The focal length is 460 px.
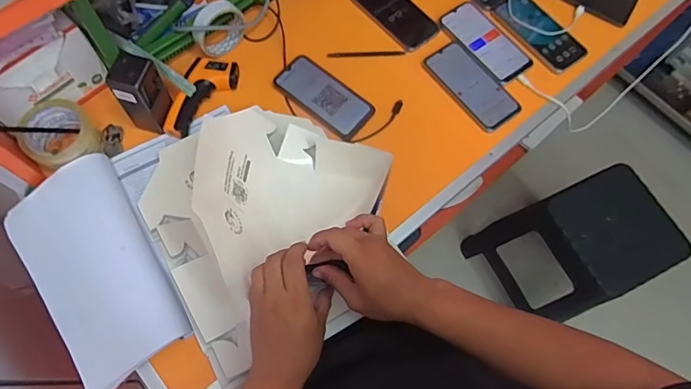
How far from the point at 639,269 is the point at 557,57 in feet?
1.998

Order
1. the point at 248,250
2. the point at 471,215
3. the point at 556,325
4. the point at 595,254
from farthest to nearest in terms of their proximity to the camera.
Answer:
the point at 471,215, the point at 595,254, the point at 248,250, the point at 556,325

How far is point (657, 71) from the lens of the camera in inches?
68.43

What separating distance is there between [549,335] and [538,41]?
1.866ft

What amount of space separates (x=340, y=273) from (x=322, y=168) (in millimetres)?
205

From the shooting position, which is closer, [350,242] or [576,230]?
[350,242]

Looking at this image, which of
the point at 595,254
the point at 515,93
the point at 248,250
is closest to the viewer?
the point at 248,250

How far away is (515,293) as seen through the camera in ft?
4.541

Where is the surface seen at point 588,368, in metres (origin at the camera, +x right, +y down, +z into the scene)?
(0.221, 0.159, 0.425)

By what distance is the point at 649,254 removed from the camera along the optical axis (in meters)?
1.122

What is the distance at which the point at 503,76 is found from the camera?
0.791 metres

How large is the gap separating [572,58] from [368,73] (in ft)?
1.166

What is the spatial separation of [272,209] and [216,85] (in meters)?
0.247

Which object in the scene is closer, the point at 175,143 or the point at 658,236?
the point at 175,143

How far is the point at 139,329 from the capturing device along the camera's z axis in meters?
0.589

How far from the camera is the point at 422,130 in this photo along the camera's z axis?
738 millimetres

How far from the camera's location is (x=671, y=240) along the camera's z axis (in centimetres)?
112.6

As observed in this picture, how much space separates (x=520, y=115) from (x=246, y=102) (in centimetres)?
44.8

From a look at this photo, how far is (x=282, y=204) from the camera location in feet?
2.085

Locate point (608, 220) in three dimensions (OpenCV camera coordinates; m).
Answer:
(0.638, 0.065, 1.144)

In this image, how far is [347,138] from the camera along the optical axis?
735 mm

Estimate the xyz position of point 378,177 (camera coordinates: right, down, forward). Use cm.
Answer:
(4.6, -2.3, 64.5)

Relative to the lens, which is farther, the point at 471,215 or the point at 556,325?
the point at 471,215
